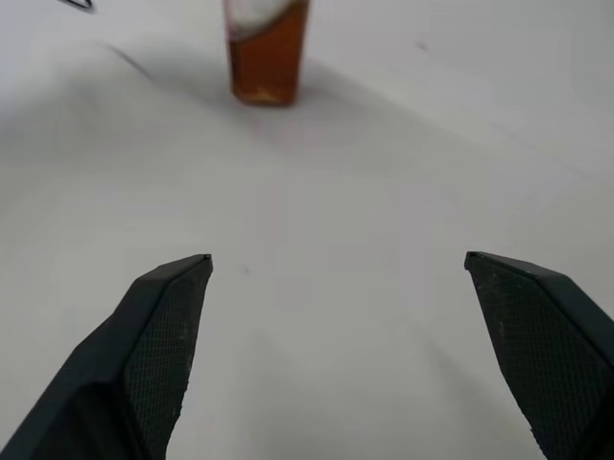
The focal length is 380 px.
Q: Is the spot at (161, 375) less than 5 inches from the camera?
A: Yes.
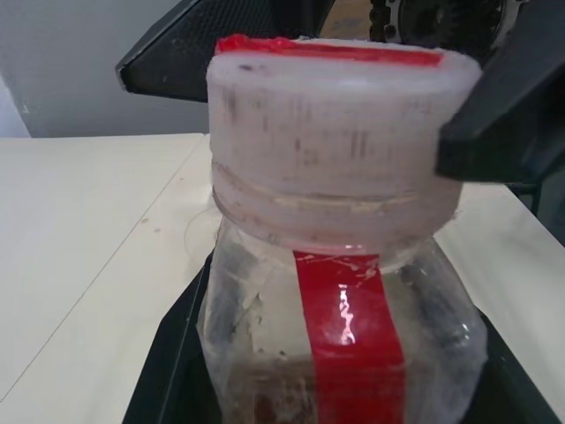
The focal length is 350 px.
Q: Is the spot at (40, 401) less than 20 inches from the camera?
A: Yes.
